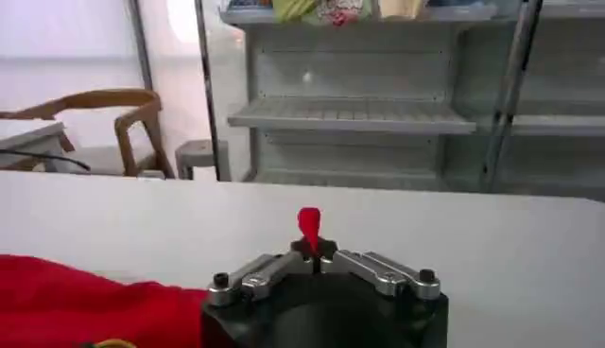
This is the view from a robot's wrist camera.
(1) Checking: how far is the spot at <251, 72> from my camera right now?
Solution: 1.47 metres
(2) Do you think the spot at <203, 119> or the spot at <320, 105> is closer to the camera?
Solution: the spot at <320, 105>
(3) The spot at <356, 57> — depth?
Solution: 1.38 metres
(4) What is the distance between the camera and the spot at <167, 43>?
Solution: 1.71 metres
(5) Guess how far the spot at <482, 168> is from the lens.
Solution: 1.05 metres
